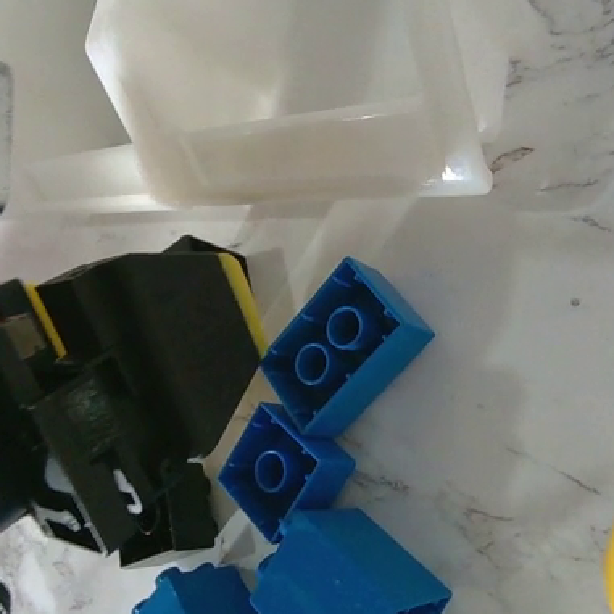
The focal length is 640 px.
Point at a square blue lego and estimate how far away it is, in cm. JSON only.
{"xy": [356, 334], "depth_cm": 19.0}
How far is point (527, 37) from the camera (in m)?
0.200
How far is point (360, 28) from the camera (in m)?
0.243
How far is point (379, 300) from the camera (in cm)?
19.8
